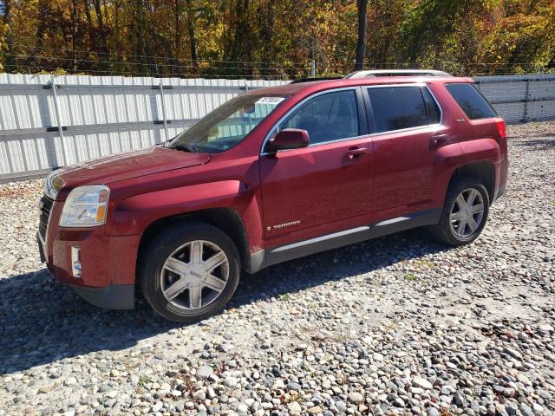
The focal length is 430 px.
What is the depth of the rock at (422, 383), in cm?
266.8
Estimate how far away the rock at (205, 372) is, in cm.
285.0
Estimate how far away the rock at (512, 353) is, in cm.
292.6
